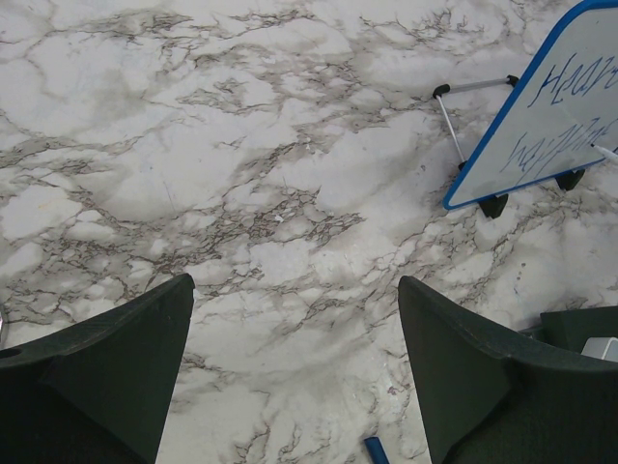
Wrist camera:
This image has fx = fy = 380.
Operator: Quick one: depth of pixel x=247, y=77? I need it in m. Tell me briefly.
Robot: Approximately 0.397 m.
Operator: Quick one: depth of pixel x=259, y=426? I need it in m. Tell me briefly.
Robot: Approximately 0.316 m.
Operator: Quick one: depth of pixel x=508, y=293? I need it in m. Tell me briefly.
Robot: Approximately 0.429 m.
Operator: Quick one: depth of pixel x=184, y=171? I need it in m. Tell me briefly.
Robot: Approximately 0.352 m.
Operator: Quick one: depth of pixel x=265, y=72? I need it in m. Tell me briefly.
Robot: Approximately 0.405 m.
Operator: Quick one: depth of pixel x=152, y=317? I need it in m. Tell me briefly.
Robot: Approximately 0.111 m.
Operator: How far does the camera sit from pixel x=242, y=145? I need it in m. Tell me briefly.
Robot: The depth is 0.376 m.
